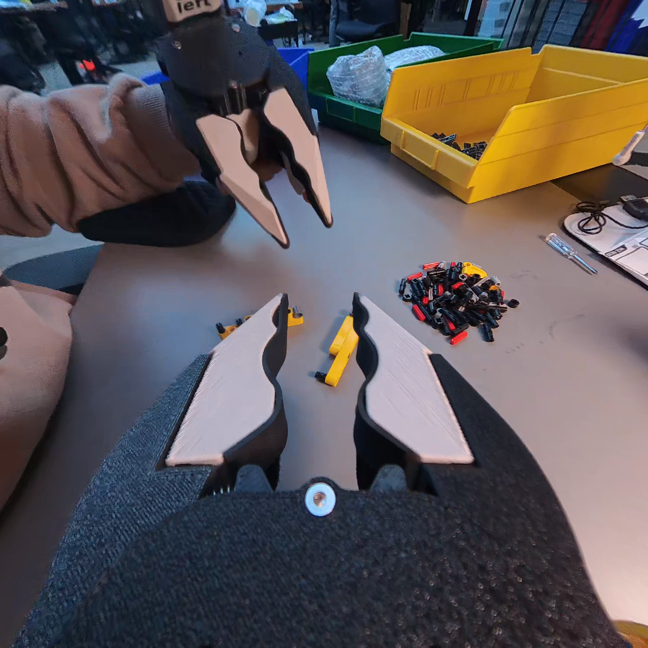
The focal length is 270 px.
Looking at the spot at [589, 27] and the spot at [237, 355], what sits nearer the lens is the spot at [237, 355].
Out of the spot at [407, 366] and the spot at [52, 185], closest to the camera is the spot at [407, 366].
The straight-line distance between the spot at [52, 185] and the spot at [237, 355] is 35.3 centimetres.
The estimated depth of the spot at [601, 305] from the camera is 23.3 centimetres.
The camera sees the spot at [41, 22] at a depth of 281.2 centimetres.
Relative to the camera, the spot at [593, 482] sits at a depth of 15.5 centimetres.
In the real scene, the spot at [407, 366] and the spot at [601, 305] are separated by 25.8 centimetres, point to point.
